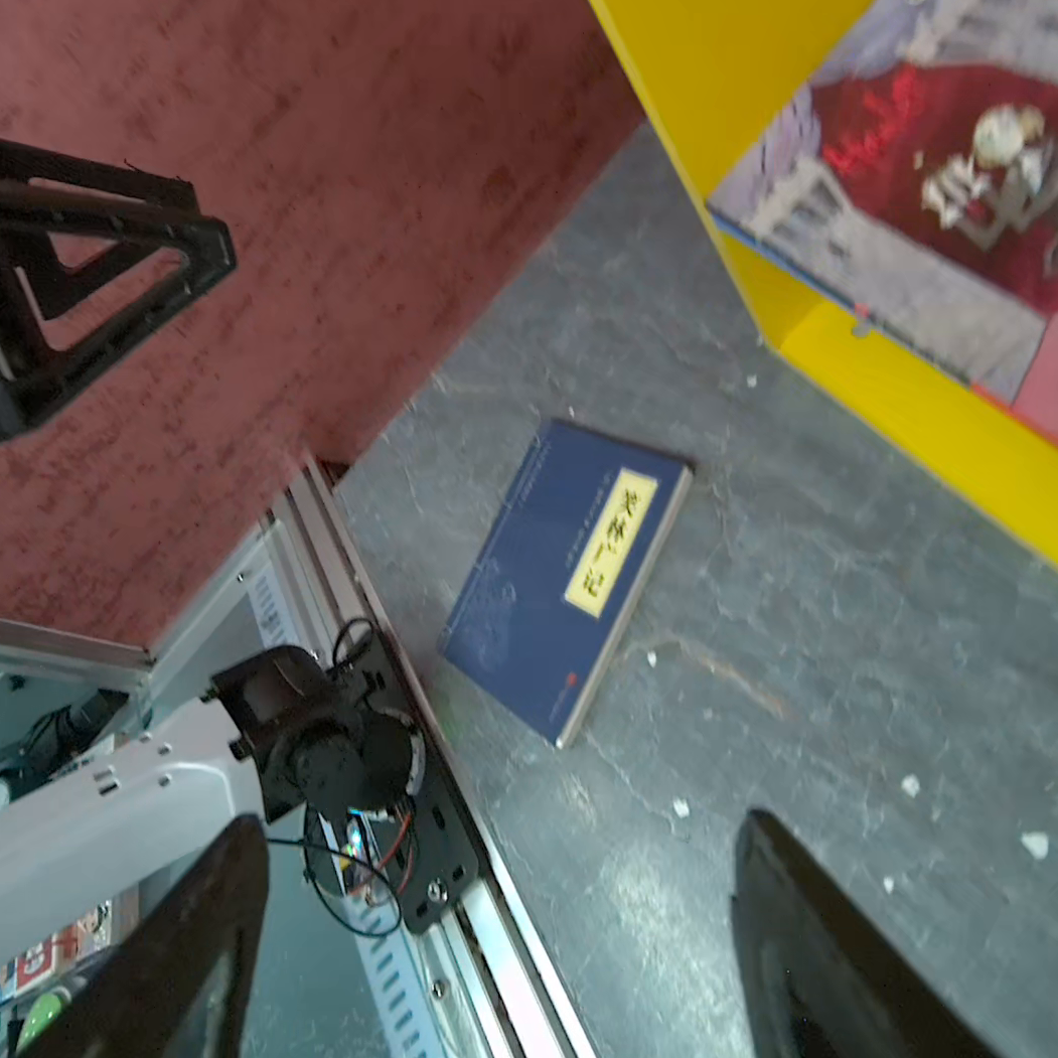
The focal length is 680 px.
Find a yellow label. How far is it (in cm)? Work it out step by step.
Position in the image: (624, 506)
Opposite edges: (580, 609), (640, 475)
Apparent span = √((640 - 580)² + (609 - 475)²) = 147 px
Actual span ≈ 9.3 cm
Distance from the camera = focal length · actual span / apparent span = 680 · 9.3 / 147 = 43.0 cm
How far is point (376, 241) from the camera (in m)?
0.605
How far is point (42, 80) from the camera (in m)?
0.436
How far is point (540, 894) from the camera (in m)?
0.413
